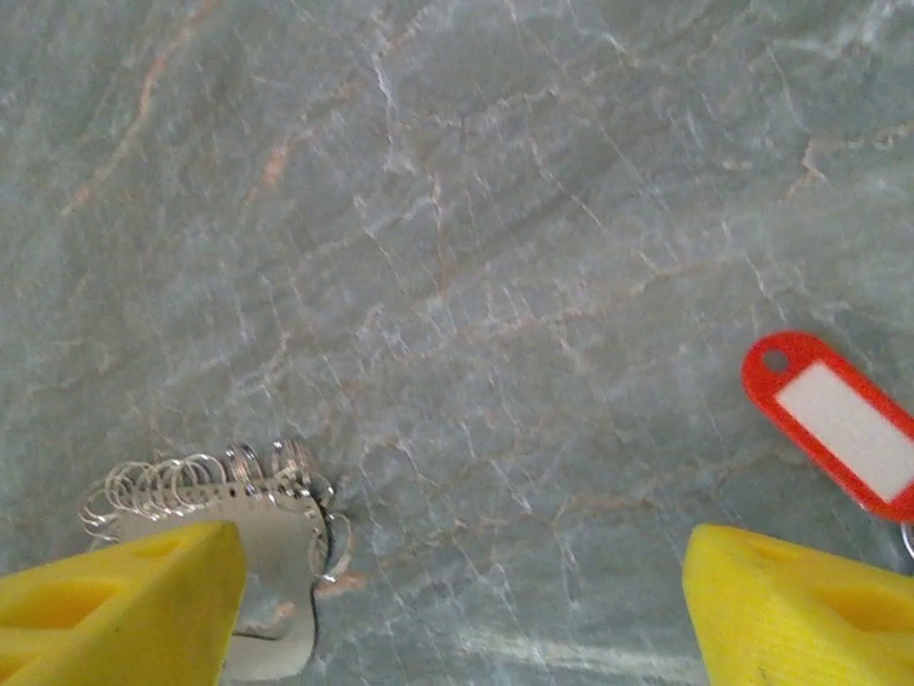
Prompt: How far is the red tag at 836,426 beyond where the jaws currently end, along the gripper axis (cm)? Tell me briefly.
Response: The approach-axis offset between the TCP and the red tag at 836,426 is 3 cm.

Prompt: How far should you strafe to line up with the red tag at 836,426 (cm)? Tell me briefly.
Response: Measured left/right from the fingertips, the red tag at 836,426 sits 8 cm to the right.

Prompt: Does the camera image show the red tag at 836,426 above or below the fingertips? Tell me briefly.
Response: The red tag at 836,426 appears above the fingertips in the camera image.

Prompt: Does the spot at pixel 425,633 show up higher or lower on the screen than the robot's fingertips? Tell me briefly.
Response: In the image, the spot at pixel 425,633 appears lower than the robot's fingertips.

